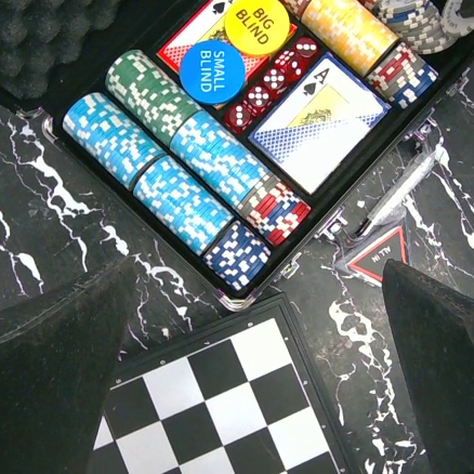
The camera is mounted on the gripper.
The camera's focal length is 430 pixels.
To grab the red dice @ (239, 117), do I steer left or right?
Left
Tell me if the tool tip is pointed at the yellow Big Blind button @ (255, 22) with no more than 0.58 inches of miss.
No
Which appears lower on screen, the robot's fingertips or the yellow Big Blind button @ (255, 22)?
The robot's fingertips
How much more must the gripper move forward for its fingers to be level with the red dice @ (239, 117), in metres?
0.186 metres
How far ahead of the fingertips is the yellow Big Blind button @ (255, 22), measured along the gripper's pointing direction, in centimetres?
24.3 centimetres
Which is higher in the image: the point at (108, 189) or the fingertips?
The point at (108, 189)
